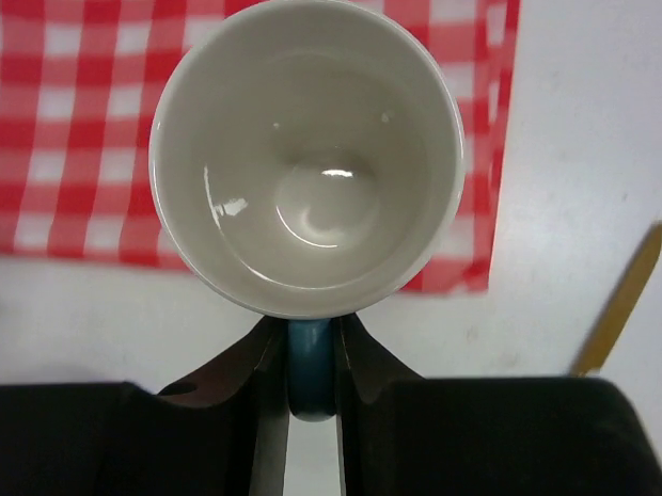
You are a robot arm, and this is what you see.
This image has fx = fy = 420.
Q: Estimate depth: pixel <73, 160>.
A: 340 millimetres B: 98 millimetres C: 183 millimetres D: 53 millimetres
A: A
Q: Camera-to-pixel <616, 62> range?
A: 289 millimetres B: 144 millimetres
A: A
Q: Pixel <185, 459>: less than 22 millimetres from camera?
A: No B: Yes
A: A
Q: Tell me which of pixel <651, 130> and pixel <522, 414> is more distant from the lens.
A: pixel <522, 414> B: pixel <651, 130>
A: B
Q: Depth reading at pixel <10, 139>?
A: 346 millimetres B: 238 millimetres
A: A
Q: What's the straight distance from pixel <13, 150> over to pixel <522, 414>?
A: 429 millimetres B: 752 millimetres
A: A
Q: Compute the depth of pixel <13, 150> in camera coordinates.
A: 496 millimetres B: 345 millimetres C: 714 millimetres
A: B
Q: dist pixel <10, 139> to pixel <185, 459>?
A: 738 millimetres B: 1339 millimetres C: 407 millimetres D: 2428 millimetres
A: C
